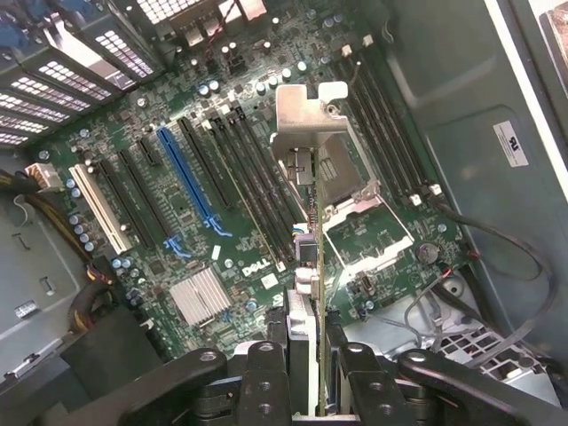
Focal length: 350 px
Next, the distance between the spot at pixel (267,383) and the spot at pixel (449,132). Report lengths in mm. 260 mm
nearer the camera? the spot at pixel (279,212) or the spot at pixel (449,132) the spot at pixel (449,132)
The spot at pixel (93,66) — depth? Report lengths in mm. 244 mm
Of the two, the spot at pixel (116,144) and the spot at pixel (67,61), which one is farther back? the spot at pixel (116,144)
ok so the spot at pixel (267,383) and the spot at pixel (130,362), which one is further away from the camera in this shot the spot at pixel (130,362)
What's the 3D distance the spot at pixel (67,61) to the spot at pixel (130,362)? Report lengths in mm. 220 mm
